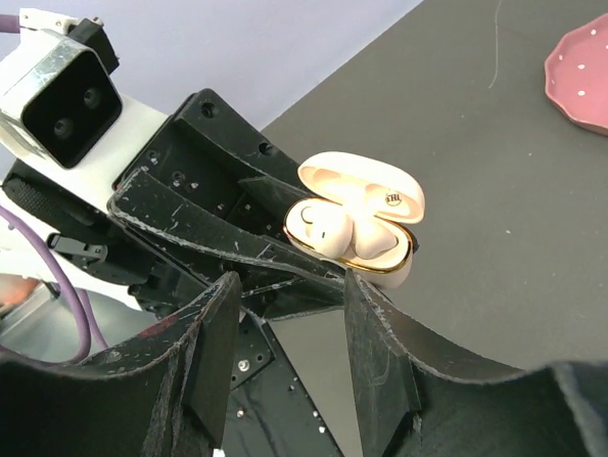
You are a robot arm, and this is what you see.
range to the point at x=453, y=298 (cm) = 43
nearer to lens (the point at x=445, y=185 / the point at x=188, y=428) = point at x=188, y=428
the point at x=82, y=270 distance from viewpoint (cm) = 34
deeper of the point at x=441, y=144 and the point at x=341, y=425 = point at x=441, y=144
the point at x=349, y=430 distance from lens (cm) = 41
